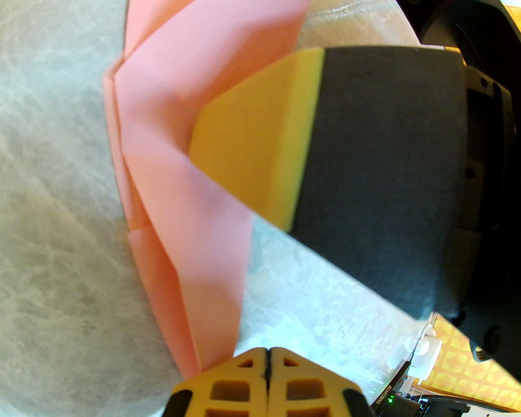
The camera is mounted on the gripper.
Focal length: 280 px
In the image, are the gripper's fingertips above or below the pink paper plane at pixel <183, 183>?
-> Below
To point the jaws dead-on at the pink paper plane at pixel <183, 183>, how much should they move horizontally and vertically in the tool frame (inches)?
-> Left 0.6in / up 2.3in
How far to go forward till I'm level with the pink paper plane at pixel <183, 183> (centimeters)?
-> 0.9cm
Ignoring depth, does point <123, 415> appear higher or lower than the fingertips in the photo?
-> Lower
